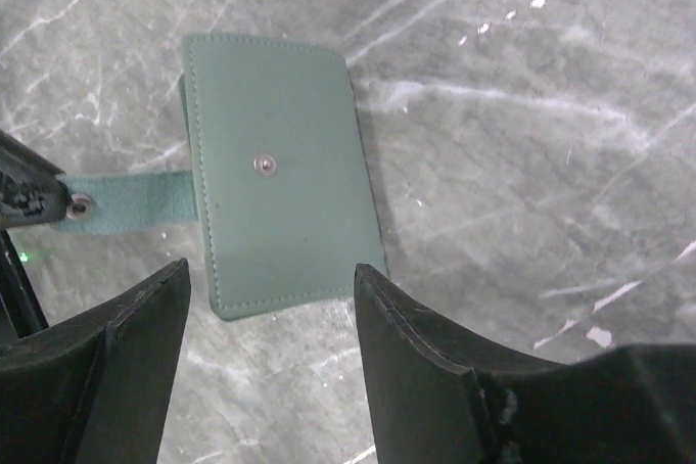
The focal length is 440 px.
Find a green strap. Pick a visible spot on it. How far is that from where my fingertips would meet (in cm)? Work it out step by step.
Where the fingertips would meet: pixel (269, 272), depth ≈ 14.9 cm
Green strap: pixel (142, 200), depth ≈ 16.2 cm
Forward = object depth − fingertip depth = 16.2 − 14.9 = 1.3 cm
Right of the fingertips ≈ -4.7 cm
Down from the fingertips ≈ -2.5 cm
Distance = √(forward² + right² + down²) = √(1.3² + (-4.7)² + (-2.5)²) = 5.5 cm
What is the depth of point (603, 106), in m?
0.160
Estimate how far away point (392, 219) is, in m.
0.194
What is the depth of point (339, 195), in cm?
18.1
